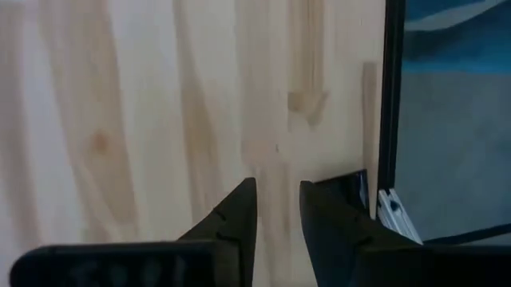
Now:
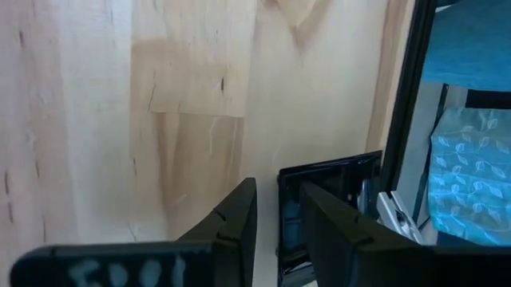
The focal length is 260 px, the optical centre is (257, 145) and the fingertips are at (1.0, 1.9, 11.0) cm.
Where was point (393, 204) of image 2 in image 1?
[390, 198]
